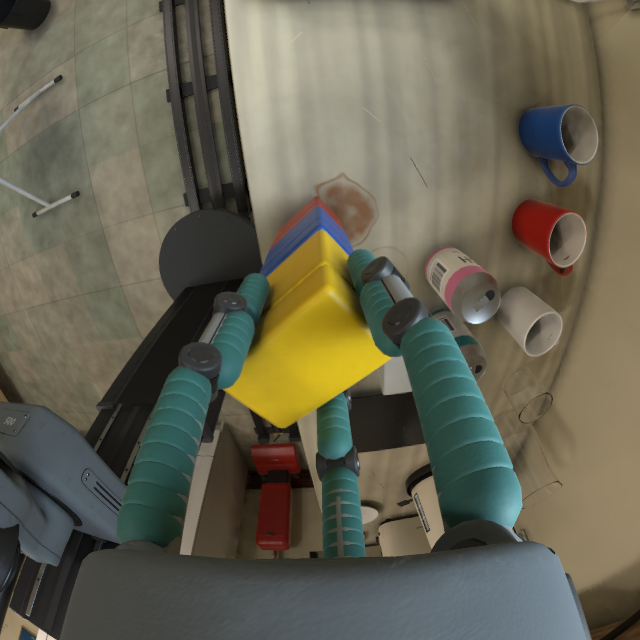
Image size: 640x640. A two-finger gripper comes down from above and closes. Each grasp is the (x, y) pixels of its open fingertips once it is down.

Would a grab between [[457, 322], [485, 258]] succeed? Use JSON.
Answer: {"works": true}

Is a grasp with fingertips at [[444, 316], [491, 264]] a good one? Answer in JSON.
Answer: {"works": true}

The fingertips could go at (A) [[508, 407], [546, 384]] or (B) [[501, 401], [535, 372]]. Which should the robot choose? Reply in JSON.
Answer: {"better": "A", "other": "misses"}

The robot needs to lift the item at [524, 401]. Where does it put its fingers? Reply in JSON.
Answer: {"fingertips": [[507, 404], [543, 377]]}

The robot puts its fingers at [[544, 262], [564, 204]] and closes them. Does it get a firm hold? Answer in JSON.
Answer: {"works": true}

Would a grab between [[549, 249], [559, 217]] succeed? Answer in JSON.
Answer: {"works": false, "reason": "misses"}

